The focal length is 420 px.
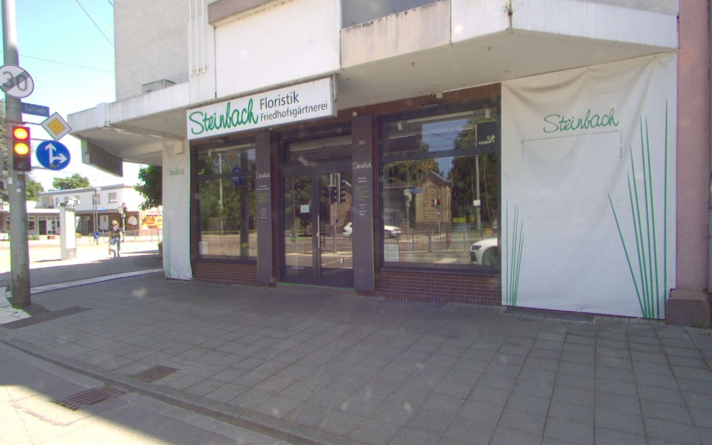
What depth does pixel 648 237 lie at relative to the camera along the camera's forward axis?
17.9ft

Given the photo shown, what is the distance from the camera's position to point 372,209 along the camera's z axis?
23.9ft

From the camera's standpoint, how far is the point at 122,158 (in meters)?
12.5

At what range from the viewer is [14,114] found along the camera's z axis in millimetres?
7819

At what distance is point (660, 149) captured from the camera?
5.38 m

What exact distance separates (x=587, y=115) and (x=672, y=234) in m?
1.82

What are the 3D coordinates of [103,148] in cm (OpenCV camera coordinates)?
(-659, -186, 1079)

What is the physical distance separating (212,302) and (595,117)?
21.9 ft

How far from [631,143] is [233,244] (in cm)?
818

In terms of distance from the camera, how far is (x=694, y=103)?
5213mm

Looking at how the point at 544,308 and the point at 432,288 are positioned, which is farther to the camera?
the point at 432,288

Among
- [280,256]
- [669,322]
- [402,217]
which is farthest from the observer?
[280,256]

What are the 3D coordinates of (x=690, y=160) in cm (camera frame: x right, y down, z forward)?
(410, -73, 522)

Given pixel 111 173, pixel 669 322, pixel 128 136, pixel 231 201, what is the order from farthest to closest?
pixel 111 173 > pixel 231 201 > pixel 128 136 > pixel 669 322

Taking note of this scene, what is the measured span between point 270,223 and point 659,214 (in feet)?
20.9

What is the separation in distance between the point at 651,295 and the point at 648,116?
2.20 meters

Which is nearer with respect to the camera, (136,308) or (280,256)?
(136,308)

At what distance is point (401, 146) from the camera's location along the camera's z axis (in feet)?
32.3

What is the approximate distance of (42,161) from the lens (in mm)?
8087

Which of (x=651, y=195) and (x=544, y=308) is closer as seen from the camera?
(x=651, y=195)

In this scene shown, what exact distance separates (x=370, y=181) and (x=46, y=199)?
266 ft

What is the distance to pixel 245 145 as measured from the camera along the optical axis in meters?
9.26

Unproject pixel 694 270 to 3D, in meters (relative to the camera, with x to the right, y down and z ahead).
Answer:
(4.18, 0.57, 5.22)
